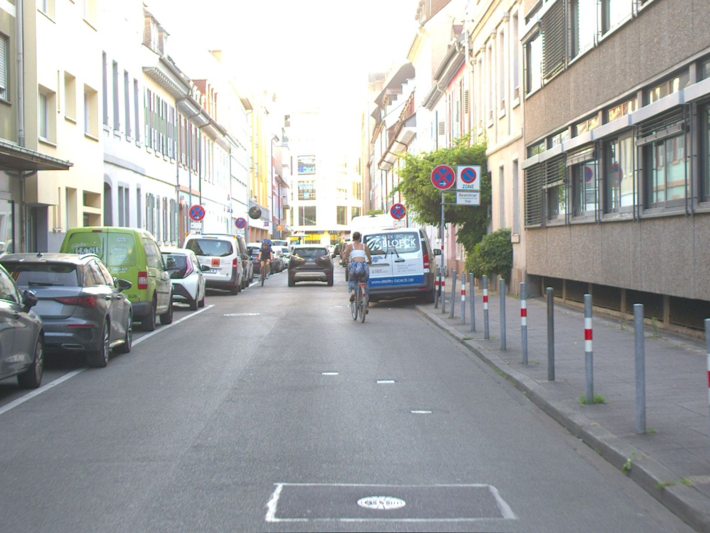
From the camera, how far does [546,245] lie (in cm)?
3559

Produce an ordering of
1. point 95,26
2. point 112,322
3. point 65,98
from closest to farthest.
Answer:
point 112,322
point 65,98
point 95,26

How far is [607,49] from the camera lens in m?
26.4

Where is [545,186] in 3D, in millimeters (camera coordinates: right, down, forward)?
(4534, -1890, 36215)

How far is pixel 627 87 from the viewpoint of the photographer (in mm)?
24968

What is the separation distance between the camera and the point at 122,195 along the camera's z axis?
4723 centimetres

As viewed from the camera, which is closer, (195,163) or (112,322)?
(112,322)

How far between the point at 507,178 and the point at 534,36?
6.86 m

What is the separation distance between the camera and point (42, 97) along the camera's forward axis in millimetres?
33536

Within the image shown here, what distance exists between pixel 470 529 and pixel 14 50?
83.6ft

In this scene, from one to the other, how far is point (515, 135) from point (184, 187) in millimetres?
24293

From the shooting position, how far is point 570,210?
1278 inches

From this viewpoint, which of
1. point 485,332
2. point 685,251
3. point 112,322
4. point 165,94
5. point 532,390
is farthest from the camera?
point 165,94

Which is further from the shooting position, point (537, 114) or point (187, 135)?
point (187, 135)

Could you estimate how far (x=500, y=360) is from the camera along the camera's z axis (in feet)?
64.4

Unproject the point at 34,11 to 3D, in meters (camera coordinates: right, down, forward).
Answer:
(-6.98, -5.51, 33.23)

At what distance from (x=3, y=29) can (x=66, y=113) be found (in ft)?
17.7

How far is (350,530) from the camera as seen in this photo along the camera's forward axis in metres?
8.37

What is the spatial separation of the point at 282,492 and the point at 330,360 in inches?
409

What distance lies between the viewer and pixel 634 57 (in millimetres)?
24435

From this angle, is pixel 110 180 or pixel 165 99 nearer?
pixel 110 180

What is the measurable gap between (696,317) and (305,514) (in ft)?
46.0

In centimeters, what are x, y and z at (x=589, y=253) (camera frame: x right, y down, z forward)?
(451, -24, 2920)
